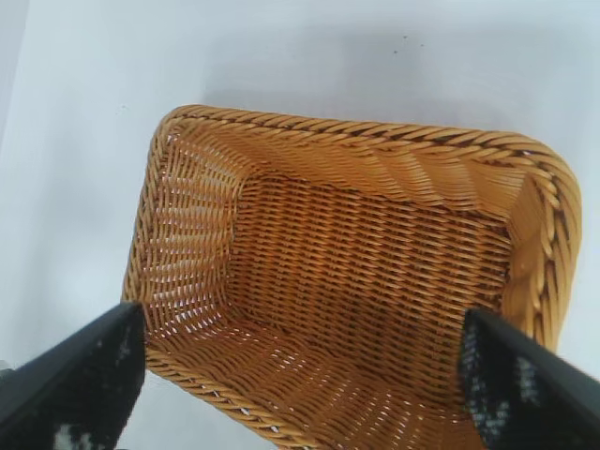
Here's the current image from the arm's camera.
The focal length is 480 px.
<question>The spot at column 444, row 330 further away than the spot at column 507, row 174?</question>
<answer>yes</answer>
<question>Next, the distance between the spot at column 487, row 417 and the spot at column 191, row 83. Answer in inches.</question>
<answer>17 in</answer>
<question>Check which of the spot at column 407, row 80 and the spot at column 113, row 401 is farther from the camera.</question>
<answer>the spot at column 407, row 80</answer>
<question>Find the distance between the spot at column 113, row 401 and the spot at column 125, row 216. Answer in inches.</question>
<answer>16 in</answer>
